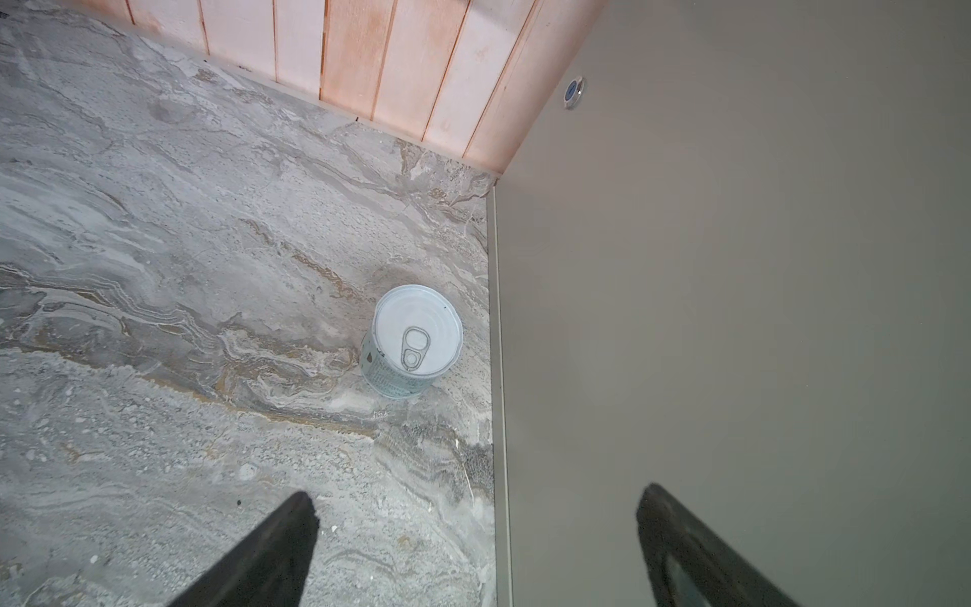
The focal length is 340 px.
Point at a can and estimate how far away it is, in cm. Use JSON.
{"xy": [412, 338], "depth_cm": 26.5}
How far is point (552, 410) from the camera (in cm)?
25.8
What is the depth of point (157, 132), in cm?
31.0
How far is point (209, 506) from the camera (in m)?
0.220
